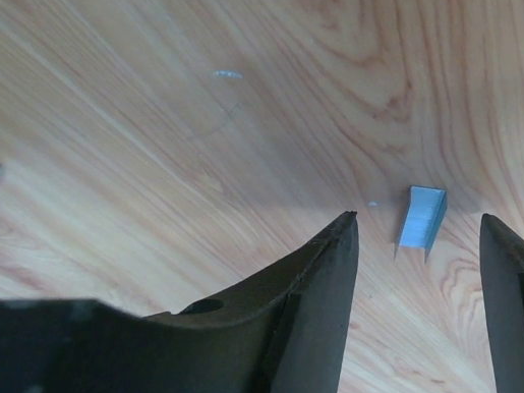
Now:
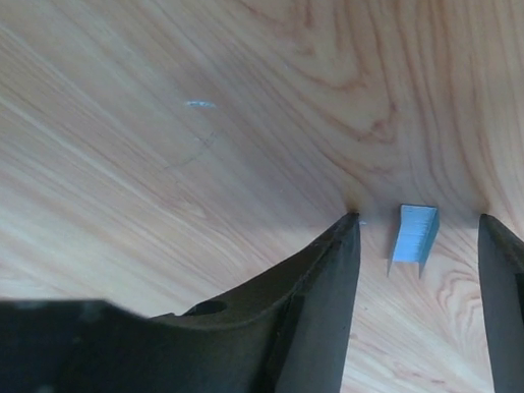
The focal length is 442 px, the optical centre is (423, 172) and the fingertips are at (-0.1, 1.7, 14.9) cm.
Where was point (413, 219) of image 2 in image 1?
[421, 202]
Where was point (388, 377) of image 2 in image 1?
[388, 374]
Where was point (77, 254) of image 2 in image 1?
[95, 223]
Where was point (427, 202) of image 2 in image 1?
[436, 184]
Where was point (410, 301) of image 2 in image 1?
[414, 290]
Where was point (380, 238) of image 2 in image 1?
[388, 221]
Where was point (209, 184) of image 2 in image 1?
[229, 157]
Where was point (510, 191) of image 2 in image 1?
[516, 177]
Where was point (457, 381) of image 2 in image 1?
[456, 381]
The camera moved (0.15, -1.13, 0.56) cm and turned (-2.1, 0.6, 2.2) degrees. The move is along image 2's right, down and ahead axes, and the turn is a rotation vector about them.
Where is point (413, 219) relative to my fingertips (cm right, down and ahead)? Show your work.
In image 1: (421, 202)
Lens distortion: small
Without the rotation = (421, 202) rotated by (2.1, -0.6, -2.2) degrees = (417, 186)
Shift in y = 186 − 219 = -33 px
Pixels from centre = 186 − 172 = 14 px
Depth = (focal length × move down − pixels from centre × move ahead) / shift = (442 × (-1.13) − 14 × 0.56) / (-33) = (-499.46 − 7.84) / (-33) = -507.3 / (-33) = 15.4 cm
Right of the camera = (x − centre x) × depth / focal length = (413 − 423) × 15.4 / 442 = -0.3 cm
Down from the camera = (y − centre y) × depth / focal length = (219 − 172) × 15.4 / 442 = 1.6 cm
Offset = (right, down, depth) − fingertips = (-0.3, 1.6, 15.4) − (-0.1, 1.7, 14.9) = (-0.2, -0.1, 0.5) cm
Between the fingers? yes
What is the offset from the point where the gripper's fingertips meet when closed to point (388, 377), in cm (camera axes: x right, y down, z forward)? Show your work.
In image 1: (388, 374)
Lens distortion: small
Without the rotation = (388, 374) rotated by (2.1, -0.6, -2.2) degrees = (391, 356)
Shift in y = 356 − 377 = -21 px
Pixels from centre = 356 − 172 = 184 px
Depth = (focal length × move down − pixels from centre × move ahead) / shift = (442 × (-1.13) − 184 × 0.56) / (-21) = (-499.46 − 103.04) / (-21) = -602.5 / (-21) = 28.7 cm
Right of the camera = (x − centre x) × depth / focal length = (388 − 423) × 28.7 / 442 = -2.3 cm
Down from the camera = (y − centre y) × depth / focal length = (377 − 172) × 28.7 / 442 = 13.3 cm
Offset = (right, down, depth) − fingertips = (-2.3, 13.3, 28.7) − (-0.1, 1.7, 14.9) = (-2.2, 11.6, 13.8) cm
Between the fingers? no
